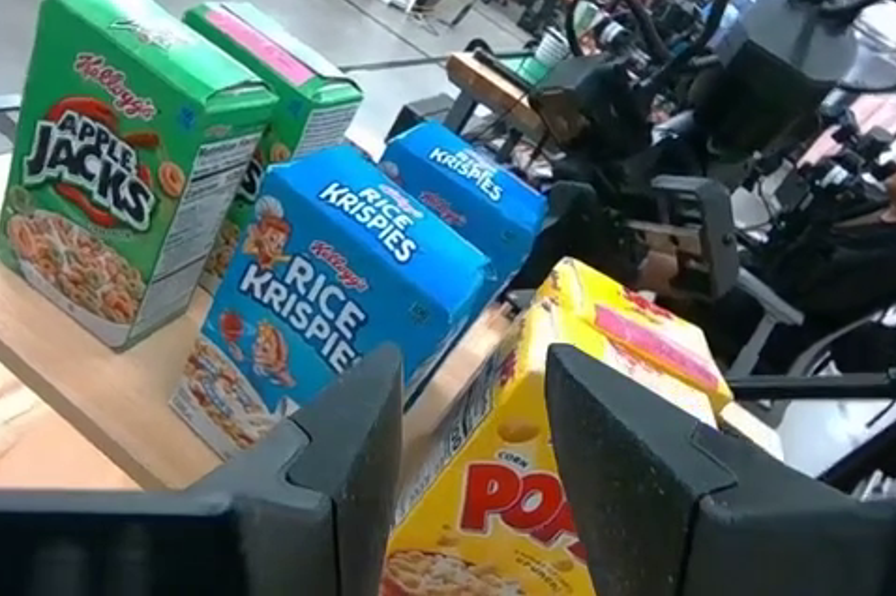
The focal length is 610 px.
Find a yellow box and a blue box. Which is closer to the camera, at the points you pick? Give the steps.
Yellow box: at (645, 328), depth ~ 21.9 cm
Blue box: at (355, 274), depth ~ 18.8 cm
Depths: 18.8 < 21.9
Closer to the camera: blue box
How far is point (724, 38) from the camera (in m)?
0.33
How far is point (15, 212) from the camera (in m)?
0.25
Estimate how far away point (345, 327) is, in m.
0.20
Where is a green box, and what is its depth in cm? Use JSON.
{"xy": [147, 111], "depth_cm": 20.7}
